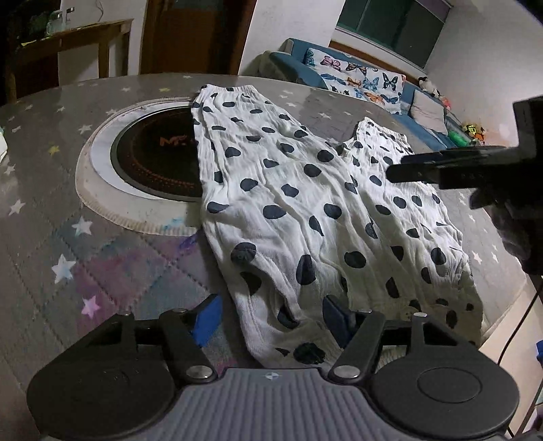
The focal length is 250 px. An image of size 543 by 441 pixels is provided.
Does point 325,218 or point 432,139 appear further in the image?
point 432,139

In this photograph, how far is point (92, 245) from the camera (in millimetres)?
164

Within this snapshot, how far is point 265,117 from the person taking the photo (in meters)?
0.37

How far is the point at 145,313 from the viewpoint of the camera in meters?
0.15

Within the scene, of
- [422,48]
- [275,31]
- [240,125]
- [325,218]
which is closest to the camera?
[325,218]

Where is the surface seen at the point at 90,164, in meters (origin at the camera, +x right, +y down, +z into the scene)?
(-0.205, -0.082, 0.218)

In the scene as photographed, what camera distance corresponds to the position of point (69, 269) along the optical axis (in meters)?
0.14

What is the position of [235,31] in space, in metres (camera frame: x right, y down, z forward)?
(-0.340, -1.791, 1.627)

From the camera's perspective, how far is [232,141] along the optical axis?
29.7 centimetres

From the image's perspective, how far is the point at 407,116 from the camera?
2226 millimetres

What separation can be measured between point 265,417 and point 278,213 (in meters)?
0.17

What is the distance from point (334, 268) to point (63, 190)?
0.27 metres

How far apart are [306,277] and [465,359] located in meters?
0.12

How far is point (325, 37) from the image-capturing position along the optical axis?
1.73 metres

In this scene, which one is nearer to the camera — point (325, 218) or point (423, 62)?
point (325, 218)

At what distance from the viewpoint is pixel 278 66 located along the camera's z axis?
1.48 metres

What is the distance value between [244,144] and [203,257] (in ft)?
0.57

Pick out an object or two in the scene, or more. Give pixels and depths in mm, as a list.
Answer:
- blue sofa (293,68): 1335 mm
- round cooktop (153,163): 245 mm
- star-patterned table (102,254): 162 mm
